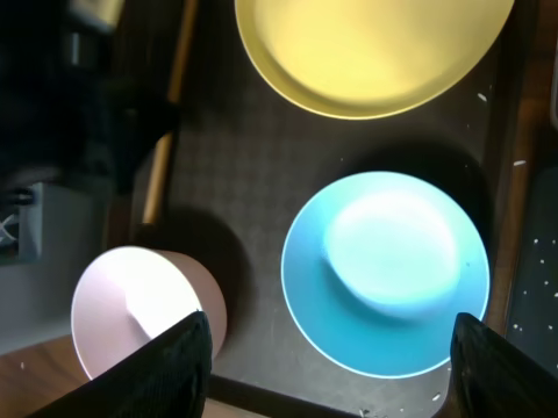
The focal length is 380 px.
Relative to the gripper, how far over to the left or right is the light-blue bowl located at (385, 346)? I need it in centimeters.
right: 3.7 centimeters

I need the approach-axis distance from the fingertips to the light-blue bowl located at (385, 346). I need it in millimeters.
about 113 millimeters

